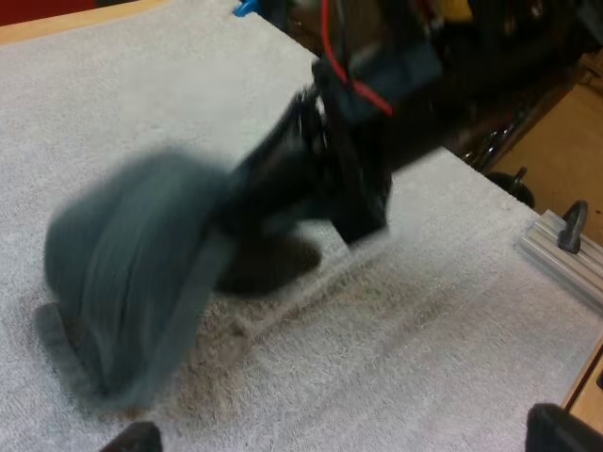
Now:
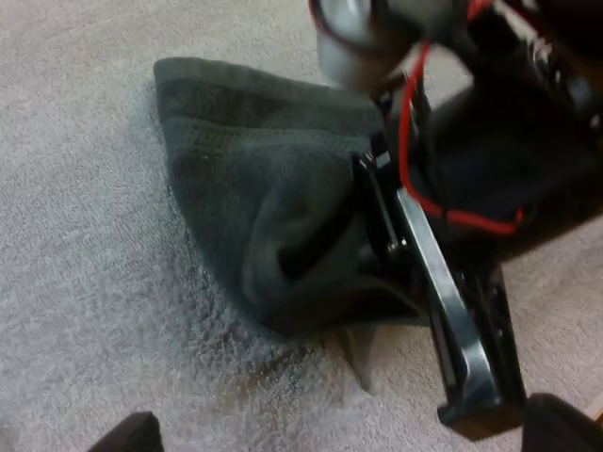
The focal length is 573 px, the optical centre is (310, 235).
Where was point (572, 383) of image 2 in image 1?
out of view
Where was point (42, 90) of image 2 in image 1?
out of view
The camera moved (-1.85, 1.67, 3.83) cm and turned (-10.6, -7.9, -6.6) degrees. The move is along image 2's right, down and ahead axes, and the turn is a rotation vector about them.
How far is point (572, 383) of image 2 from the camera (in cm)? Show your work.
Same point in image 1: out of view, so can't triangulate
Depth ≈ 34.1 cm
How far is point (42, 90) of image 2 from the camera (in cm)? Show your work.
Same point in image 1: out of view, so can't triangulate
Depth ≈ 29.9 cm
